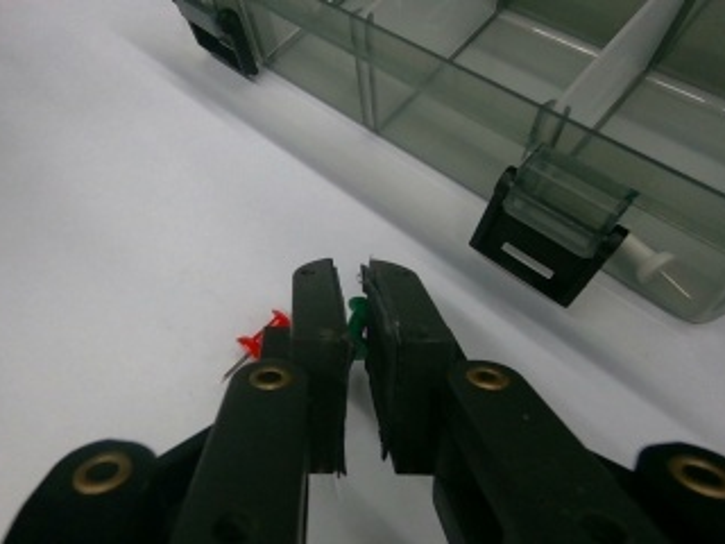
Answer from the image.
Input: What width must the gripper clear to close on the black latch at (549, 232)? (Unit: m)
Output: 0.026 meters
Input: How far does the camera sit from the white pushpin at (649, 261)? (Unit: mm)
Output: 102 millimeters
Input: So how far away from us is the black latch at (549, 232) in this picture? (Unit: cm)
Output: 10.3 centimeters
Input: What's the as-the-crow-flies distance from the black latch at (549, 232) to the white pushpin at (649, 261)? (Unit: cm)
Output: 2.1 centimeters
